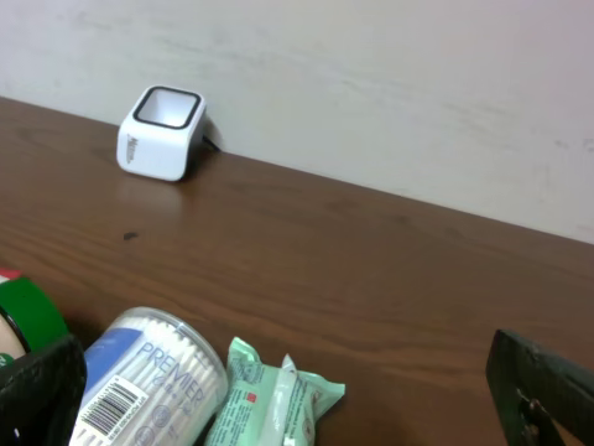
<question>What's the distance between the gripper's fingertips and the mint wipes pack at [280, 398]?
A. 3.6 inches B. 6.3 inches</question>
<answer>B</answer>
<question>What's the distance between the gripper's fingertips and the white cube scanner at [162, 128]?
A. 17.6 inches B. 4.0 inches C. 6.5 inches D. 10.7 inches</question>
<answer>A</answer>
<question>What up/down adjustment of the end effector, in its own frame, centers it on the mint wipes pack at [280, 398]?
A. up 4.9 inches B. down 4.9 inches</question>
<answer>B</answer>
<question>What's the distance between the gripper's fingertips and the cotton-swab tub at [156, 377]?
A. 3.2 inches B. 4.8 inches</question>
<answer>B</answer>
